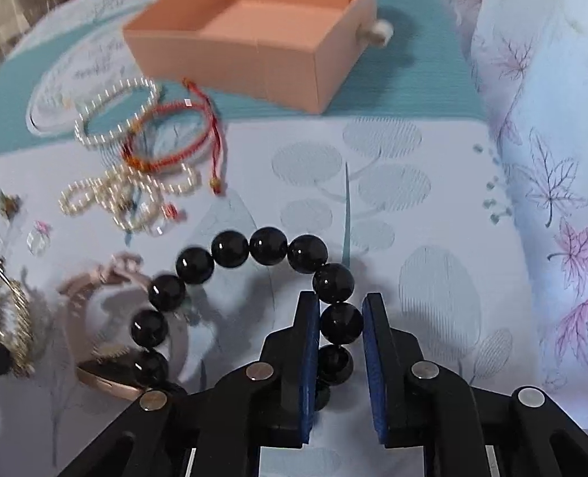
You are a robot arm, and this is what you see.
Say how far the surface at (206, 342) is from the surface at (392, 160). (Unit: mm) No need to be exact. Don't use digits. One hundred thirty-two millimetres
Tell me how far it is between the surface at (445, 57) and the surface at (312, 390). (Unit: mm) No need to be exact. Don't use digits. Two hundred forty millimetres
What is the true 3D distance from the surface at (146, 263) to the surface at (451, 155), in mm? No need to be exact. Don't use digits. One hundred seventy-five millimetres
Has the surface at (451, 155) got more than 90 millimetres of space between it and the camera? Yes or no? Yes
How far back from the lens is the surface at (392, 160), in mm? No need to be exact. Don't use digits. One hundred seventy-eight millimetres
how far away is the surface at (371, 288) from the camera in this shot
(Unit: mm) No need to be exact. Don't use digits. One hundred fifty millimetres
